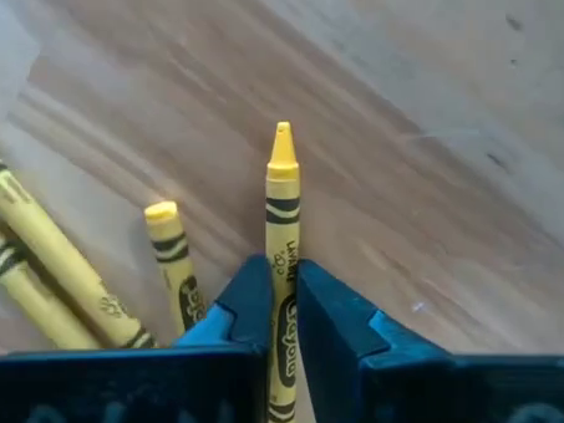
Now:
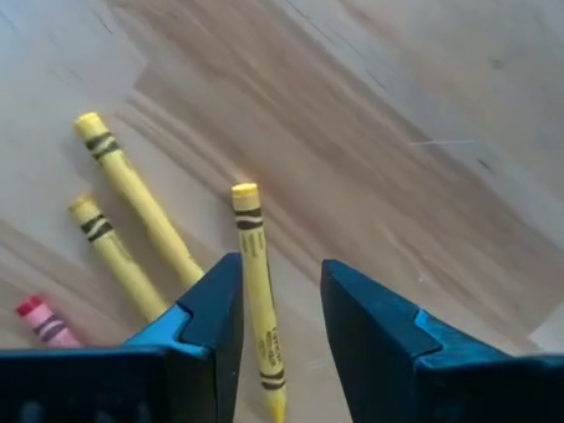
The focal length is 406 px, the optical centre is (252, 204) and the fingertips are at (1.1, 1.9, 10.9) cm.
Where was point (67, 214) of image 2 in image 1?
out of view
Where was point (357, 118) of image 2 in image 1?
[321, 109]
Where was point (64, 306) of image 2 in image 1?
out of view
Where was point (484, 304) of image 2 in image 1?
[496, 333]
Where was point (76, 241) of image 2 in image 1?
out of view
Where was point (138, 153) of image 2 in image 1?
[35, 168]
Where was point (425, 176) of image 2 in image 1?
[416, 178]
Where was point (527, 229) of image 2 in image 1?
[550, 242]
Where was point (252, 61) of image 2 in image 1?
[180, 38]
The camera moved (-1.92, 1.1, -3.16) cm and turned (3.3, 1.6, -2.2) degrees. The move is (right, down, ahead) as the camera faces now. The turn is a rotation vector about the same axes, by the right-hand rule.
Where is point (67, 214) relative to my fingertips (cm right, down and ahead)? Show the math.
Match in image 1: out of view, so can't triangulate
Depth by eye ≈ 13.9 cm
Right of the camera = (x - centre x) · depth / focal length = (67 - 252) · 13.9 / 406 = -6.3 cm
Down from the camera = (y - centre y) · depth / focal length = (214 - 204) · 13.9 / 406 = 0.3 cm
Offset = (right, down, depth) - fingertips = (-6.3, 0.3, 13.9) - (1.1, 1.9, 10.9) = (-7.4, -1.6, 3.0) cm
Would the fingertips close on that exact spot? no
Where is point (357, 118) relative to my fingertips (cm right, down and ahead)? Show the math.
Match in image 1: (321, 109)
Lens distortion: small
Without the rotation = (321, 109) rotated by (-3.3, -1.6, 2.2) degrees = (312, 136)
Shift in x = 312 - 357 = -45 px
Pixels from centre = 312 - 252 = 60 px
Depth = (focal length · move right - pixels from centre · move ahead) / shift = (406 · (-1.92) - 60 · (-3.16)) / (-45) = (-779.52 - (-189.6)) / (-45) = -589.92 / (-45) = 13.1 cm
Right of the camera = (x - centre x) · depth / focal length = (357 - 252) · 13.1 / 406 = 3.4 cm
Down from the camera = (y - centre y) · depth / focal length = (118 - 204) · 13.1 / 406 = -2.8 cm
Offset = (right, down, depth) - fingertips = (3.4, -2.8, 13.1) - (1.1, 1.9, 10.9) = (2.3, -4.7, 2.2) cm
Would the fingertips close on that exact spot? no
